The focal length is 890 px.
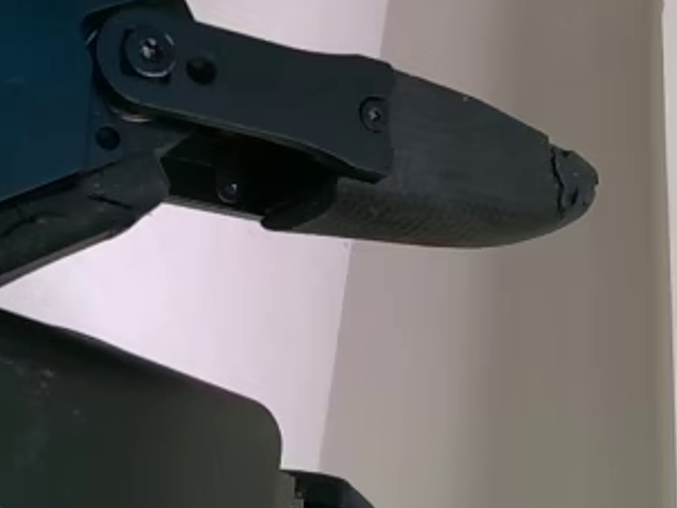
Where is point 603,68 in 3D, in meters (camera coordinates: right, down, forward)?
(0.334, -0.238, 1.167)

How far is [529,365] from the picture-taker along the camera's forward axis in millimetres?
975

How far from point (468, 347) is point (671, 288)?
23.1 cm

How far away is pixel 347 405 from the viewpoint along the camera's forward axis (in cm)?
98.2

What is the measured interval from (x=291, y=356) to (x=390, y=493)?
356 millimetres

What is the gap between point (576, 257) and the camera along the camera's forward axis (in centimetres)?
102.8

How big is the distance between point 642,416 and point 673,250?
0.593 feet

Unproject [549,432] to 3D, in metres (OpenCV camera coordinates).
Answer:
(0.208, 0.177, 0.940)

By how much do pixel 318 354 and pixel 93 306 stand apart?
35.0 centimetres

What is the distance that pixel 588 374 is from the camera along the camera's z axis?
37.88 inches

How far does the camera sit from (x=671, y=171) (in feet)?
2.95

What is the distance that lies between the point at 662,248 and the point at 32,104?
88.0 centimetres

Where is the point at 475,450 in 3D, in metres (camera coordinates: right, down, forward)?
(0.135, 0.198, 0.941)

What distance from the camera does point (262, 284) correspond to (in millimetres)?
567

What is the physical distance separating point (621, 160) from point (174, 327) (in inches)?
30.80

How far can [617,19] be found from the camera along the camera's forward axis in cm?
120.6

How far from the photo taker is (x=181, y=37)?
0.09m

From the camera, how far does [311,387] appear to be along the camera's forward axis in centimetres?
68.3
